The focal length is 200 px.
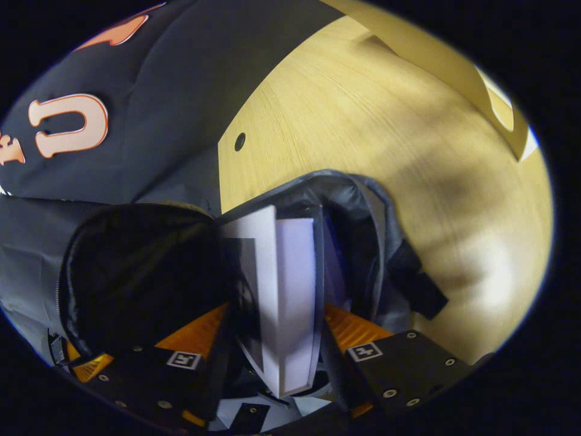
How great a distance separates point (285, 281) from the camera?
0.093 metres

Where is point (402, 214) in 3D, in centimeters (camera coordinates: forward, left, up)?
(16.4, -10.8, 0.4)

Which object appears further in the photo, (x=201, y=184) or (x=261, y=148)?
(x=201, y=184)

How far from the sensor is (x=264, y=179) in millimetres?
354

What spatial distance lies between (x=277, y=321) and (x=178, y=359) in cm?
5.5

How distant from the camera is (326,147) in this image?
24.1cm

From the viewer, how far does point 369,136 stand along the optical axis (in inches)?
7.51

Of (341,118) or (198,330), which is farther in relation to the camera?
(341,118)

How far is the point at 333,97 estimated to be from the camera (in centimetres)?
22.6

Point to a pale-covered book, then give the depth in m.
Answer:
(284, 290), 0.092 m

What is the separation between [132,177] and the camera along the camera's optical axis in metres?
0.568

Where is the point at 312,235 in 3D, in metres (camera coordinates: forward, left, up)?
(0.103, -0.012, -0.011)

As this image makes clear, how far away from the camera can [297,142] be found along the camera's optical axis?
28.6cm

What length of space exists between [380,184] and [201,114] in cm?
52.0

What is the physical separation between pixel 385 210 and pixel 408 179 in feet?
0.138

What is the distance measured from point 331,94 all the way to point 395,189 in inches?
7.30

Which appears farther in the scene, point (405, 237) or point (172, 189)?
point (172, 189)

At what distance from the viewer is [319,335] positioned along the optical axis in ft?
0.320
